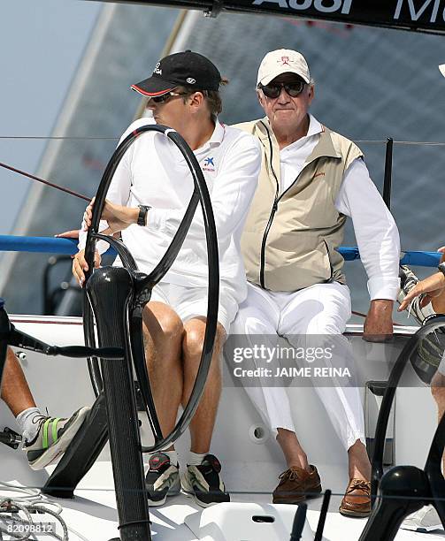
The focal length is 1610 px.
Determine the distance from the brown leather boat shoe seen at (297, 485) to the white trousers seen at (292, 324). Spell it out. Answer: Eighty-one centimetres
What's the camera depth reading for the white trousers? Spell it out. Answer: Five hundred one centimetres
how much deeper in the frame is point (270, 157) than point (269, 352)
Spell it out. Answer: Seventy-four centimetres
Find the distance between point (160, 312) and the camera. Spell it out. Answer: Four hundred seventy-eight centimetres
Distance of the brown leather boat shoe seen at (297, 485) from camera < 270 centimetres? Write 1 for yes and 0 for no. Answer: 0
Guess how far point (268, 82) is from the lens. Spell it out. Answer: Five hundred forty-two centimetres
